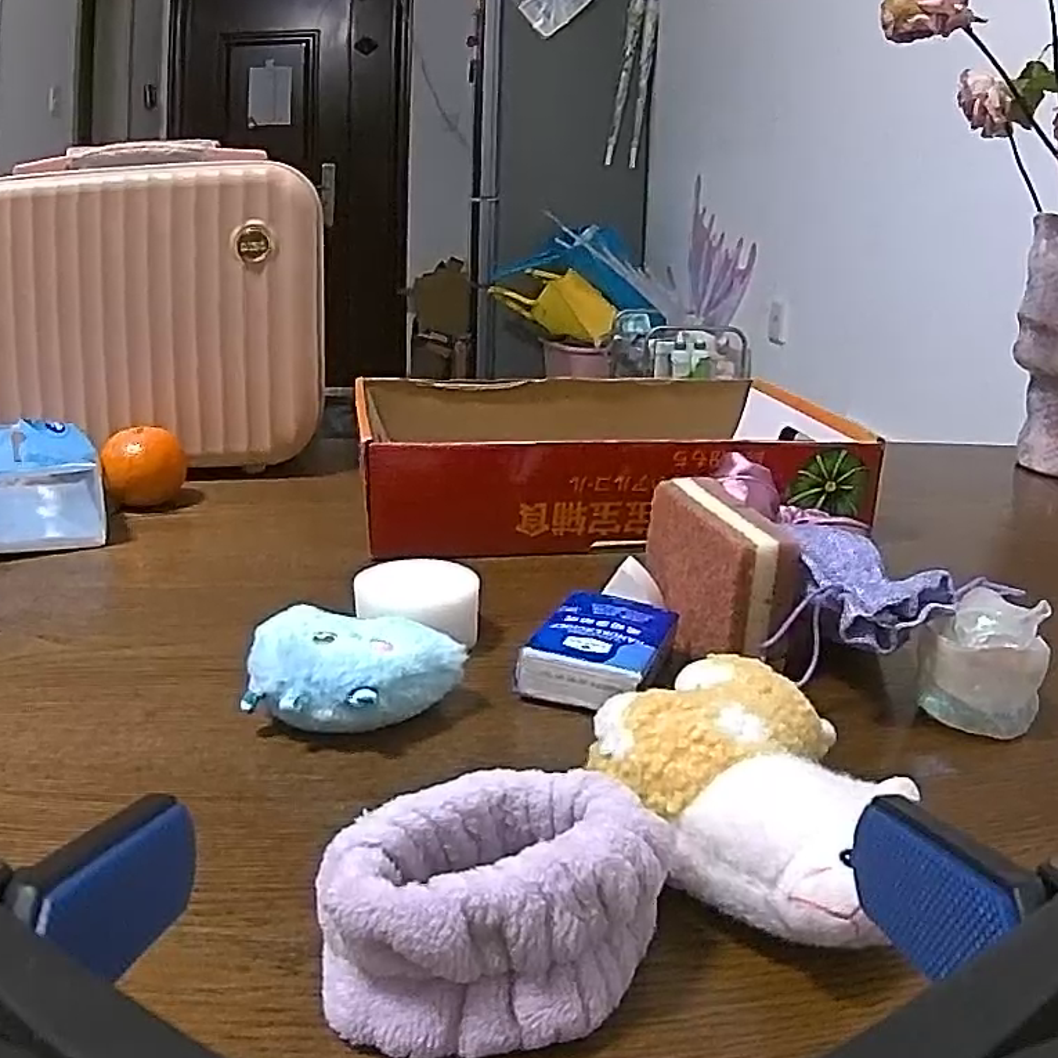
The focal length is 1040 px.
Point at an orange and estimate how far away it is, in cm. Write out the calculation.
Position in the image: (143, 463)
Opposite edges: (137, 424), (152, 509)
Size in the image = √((152 − 137)² + (509 − 424)²) = 86 px
Actual size ≈ 6.0 cm
Depth = focal length × actual size / size in the image = 1040 × 6.0 / 86 = 72.6 cm
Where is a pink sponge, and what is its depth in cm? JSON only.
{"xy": [719, 569], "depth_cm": 45.0}
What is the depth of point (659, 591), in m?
0.50
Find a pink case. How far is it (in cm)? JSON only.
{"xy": [123, 317], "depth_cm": 70.3}
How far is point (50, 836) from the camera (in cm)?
32.3
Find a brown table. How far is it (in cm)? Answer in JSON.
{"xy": [49, 676], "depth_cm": 43.8}
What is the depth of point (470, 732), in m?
0.41
